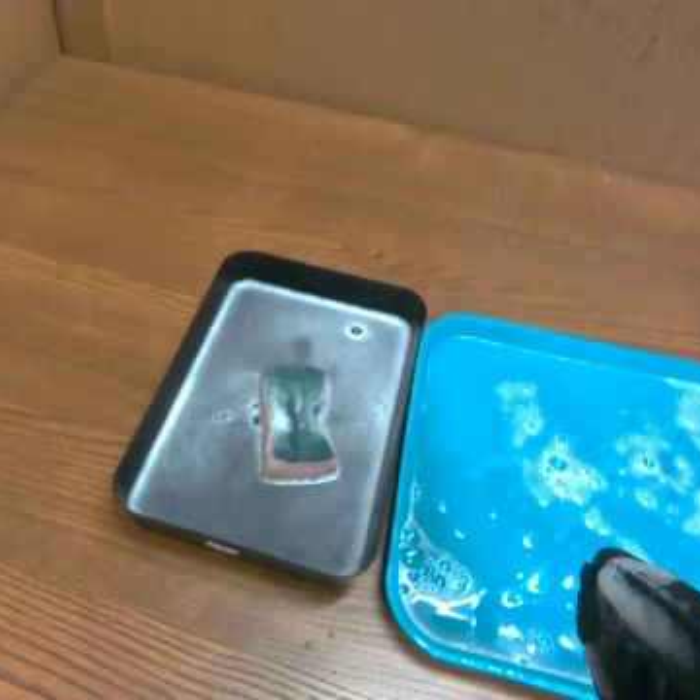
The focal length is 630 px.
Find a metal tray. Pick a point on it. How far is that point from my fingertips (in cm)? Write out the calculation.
Where the fingertips would meet: at (269, 575), depth ≈ 9.5 cm
Metal tray: at (294, 314), depth ≈ 57.7 cm
Forward = object depth − fingertip depth = 57.7 − 9.5 = 48.2 cm
Right of the fingertips ≈ 1.8 cm
Down from the fingertips ≈ -6.8 cm
Total distance = √(forward² + right² + down²) = √(48.2² + 1.8² + (-6.8)²) = 48.7 cm
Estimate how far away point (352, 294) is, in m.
0.58
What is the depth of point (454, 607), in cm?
42.7
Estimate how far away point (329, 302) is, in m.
0.59
